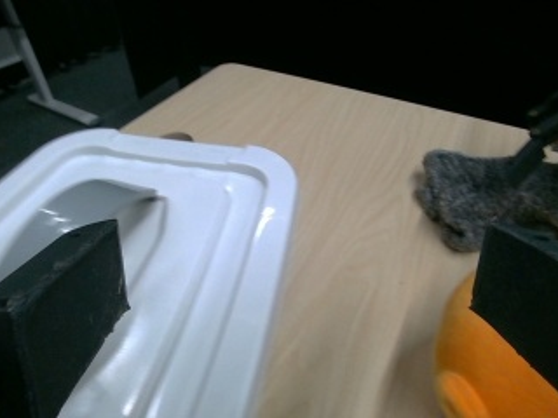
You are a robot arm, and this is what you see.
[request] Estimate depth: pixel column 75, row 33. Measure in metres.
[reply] about 2.278 m
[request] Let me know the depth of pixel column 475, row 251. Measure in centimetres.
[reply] about 35.5 cm
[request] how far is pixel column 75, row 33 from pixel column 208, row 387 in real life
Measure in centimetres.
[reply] about 272.6 cm
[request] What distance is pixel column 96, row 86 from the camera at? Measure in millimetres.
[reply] about 2085 mm
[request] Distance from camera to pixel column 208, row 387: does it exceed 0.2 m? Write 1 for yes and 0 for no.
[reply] 0
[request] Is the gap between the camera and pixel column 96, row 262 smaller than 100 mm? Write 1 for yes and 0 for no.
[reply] 1
